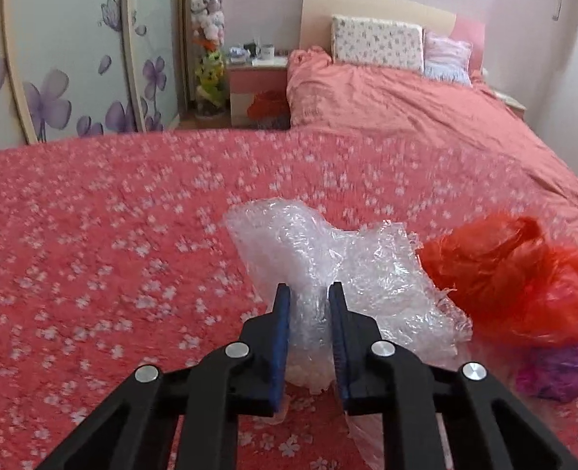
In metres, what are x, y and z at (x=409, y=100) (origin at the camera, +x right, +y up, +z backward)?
(0.602, 0.675, -1.306)

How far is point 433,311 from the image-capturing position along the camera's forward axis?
125 millimetres

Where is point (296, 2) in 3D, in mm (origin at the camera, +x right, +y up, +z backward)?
(23, 1676, -1688)

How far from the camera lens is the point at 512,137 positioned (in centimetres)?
115.7

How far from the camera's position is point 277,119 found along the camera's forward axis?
188.1 centimetres

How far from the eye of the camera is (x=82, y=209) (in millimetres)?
262

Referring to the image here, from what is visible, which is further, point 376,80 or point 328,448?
point 376,80

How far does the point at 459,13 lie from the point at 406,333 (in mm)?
2684

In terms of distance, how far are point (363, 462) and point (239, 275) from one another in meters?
0.155

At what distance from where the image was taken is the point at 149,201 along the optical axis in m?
0.275

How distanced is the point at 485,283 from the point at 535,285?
1.22 inches

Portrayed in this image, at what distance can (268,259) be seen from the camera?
0.127 metres

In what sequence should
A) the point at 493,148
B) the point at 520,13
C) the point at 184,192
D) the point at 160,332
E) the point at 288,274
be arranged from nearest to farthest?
the point at 288,274
the point at 160,332
the point at 184,192
the point at 493,148
the point at 520,13

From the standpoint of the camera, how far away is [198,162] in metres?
0.328

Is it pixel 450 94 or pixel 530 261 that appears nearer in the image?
pixel 530 261

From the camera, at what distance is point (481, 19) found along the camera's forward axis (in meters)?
1.600

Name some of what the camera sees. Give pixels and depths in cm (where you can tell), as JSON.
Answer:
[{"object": "bubble wrap", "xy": [341, 262]}, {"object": "red bag", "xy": [525, 281], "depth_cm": 12.3}]
